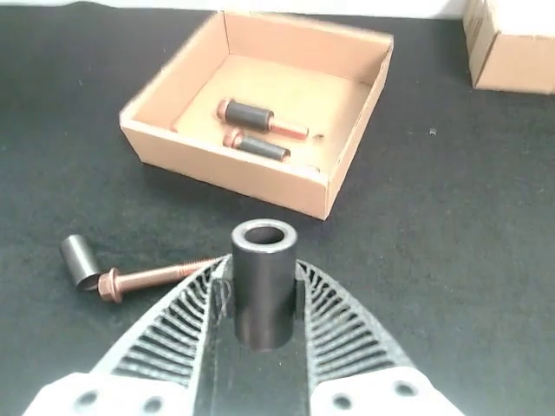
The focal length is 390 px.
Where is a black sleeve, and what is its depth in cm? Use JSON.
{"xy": [263, 282], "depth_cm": 11.4}
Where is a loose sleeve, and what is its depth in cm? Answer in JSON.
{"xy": [80, 260], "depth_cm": 24.1}
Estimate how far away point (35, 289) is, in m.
0.247
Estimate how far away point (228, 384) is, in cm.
21.0
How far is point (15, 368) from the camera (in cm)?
21.9
